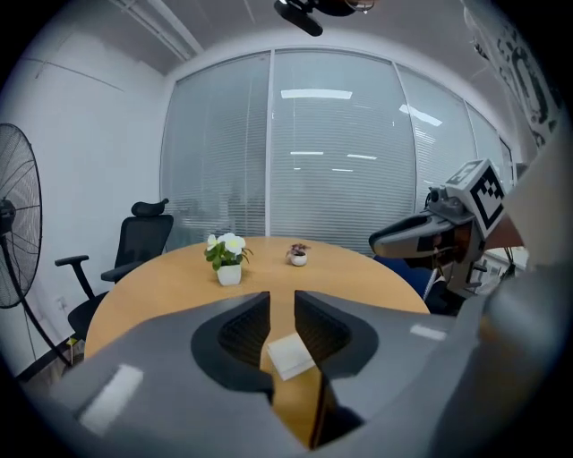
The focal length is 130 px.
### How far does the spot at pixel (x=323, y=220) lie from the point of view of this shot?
Estimated at 0.895m.

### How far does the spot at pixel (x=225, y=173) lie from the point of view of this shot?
Estimated at 0.922m.

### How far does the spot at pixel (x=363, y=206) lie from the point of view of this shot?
Estimated at 0.840m.

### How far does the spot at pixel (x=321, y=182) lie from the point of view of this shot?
Estimated at 0.849m.

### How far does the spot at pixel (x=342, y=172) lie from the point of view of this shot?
Estimated at 0.819m.

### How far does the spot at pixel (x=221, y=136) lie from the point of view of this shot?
Estimated at 0.870m.

